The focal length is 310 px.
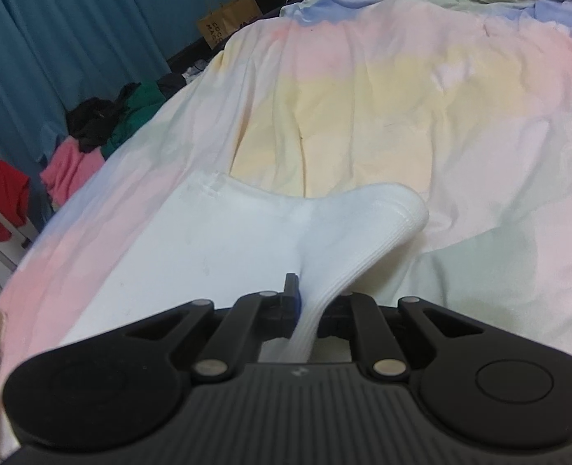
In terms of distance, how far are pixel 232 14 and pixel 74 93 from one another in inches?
31.63

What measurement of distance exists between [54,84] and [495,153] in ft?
5.163

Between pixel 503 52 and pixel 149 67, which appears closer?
pixel 503 52

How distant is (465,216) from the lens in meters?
0.165

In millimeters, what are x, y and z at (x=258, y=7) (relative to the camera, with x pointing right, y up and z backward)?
(-133, 953, -1048)

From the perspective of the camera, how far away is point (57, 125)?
105.0 cm

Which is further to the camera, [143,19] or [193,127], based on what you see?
[143,19]

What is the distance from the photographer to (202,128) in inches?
13.94

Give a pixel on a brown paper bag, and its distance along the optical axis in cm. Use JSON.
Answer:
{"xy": [228, 26], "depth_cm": 100.7}

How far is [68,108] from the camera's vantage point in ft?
3.488

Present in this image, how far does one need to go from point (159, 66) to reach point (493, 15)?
4.489ft

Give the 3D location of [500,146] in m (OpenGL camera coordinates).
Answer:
(0.161, 0.063, -0.183)

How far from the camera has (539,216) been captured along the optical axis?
0.139 meters

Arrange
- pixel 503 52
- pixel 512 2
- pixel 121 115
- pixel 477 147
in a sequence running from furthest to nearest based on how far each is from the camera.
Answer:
pixel 121 115 > pixel 512 2 > pixel 503 52 > pixel 477 147

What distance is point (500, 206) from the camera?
157mm

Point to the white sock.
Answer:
[337, 240]

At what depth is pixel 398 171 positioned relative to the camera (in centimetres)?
21.3

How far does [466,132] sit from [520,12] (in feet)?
1.175

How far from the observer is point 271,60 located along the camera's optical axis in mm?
398
